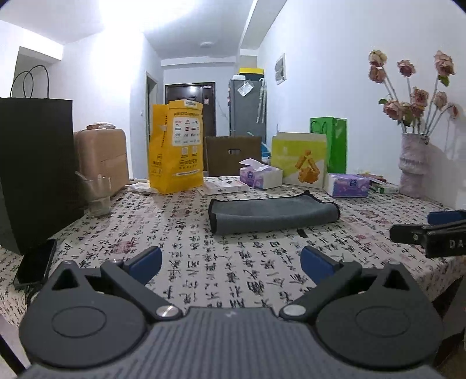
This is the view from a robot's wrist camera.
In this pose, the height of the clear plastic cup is 92 mm.
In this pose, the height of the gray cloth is 35 mm.
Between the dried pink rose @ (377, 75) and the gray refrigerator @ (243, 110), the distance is 2785 mm.
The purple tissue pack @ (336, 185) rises 64 mm from the table.
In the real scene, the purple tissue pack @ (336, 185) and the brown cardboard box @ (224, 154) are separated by 962 mm, point to point.
